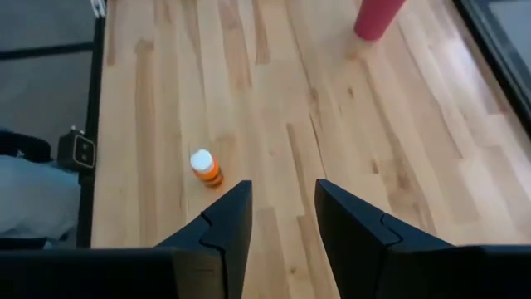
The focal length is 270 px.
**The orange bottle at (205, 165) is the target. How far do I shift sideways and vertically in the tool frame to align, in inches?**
It's 3.3 inches left and 3.3 inches down.

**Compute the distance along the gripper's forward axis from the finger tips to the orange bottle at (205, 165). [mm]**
Approx. 209 millimetres.

